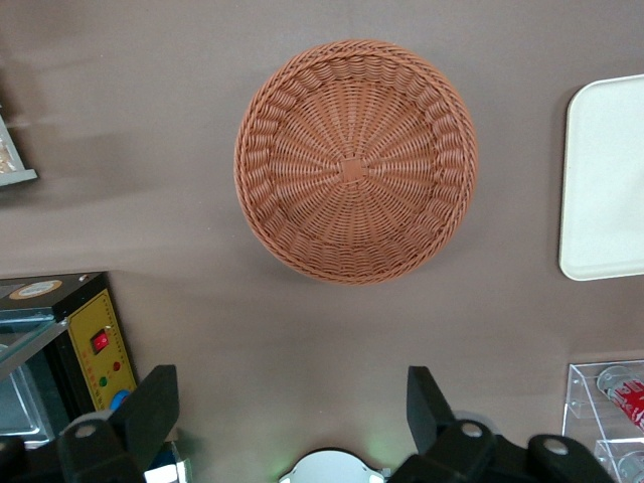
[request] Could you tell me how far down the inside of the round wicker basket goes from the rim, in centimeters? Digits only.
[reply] 4.5
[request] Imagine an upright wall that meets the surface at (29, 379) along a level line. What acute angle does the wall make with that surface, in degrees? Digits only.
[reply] 67
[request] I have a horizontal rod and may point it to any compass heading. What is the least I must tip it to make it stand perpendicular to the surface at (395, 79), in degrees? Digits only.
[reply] 30
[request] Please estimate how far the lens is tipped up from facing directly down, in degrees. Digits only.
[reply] 18
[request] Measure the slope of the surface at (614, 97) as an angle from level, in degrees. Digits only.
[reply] 0
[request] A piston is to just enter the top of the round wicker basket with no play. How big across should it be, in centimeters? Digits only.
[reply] 27.4
